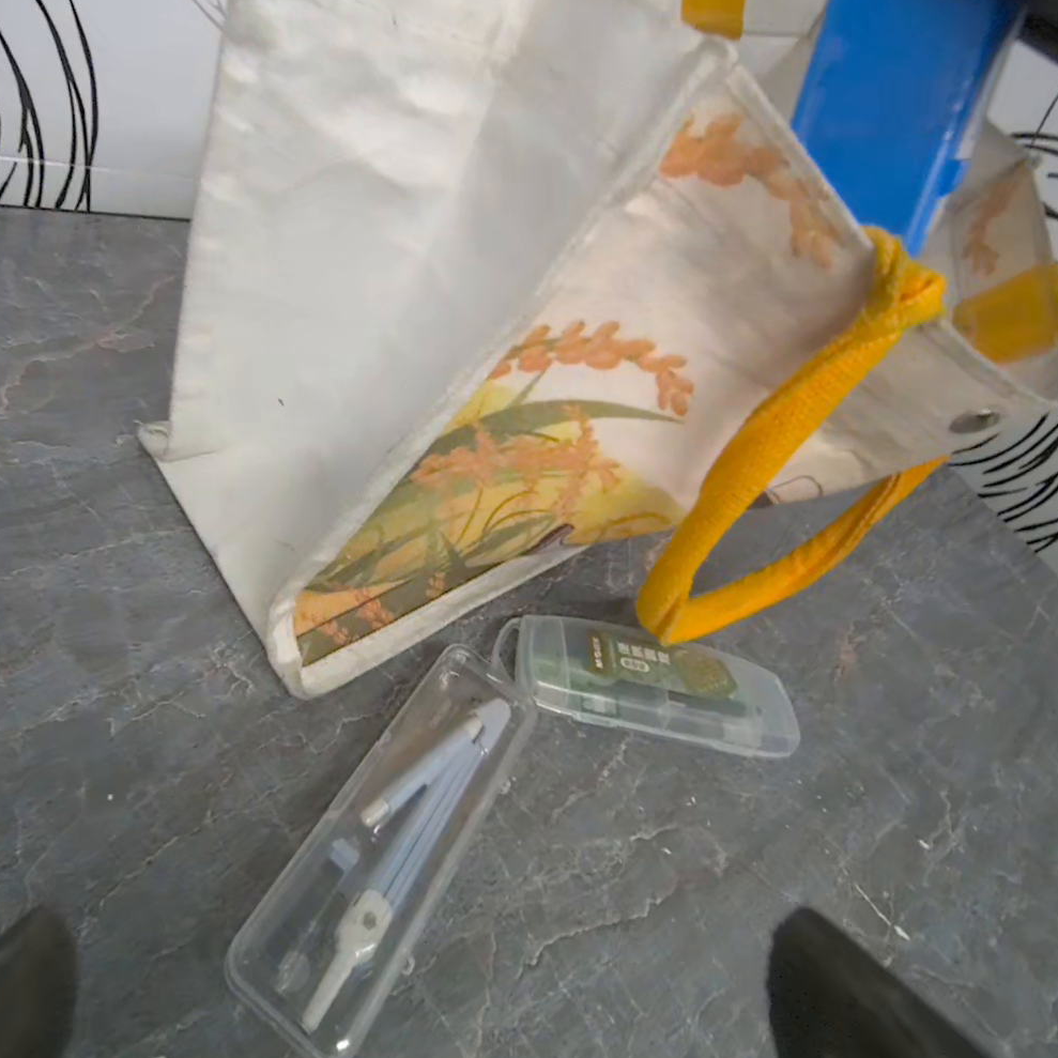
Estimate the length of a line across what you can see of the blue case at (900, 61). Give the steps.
True span ≈ 5.0 cm
Edge pixels: (820, 34), (987, 90)
Span in the image = √((987 - 820)² + (90 - 34)²) = 176 px
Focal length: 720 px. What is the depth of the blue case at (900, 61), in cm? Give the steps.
Depth = focal length · true span / span in the image = 720 · 5.0 / 176 = 20.5 cm
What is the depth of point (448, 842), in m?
0.244
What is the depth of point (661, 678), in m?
0.311
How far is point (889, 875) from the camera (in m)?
0.306
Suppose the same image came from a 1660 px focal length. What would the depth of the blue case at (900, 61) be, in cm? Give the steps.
Depth = focal length · true span / span in the image = 1660 · 5.0 / 176 = 47.2 cm
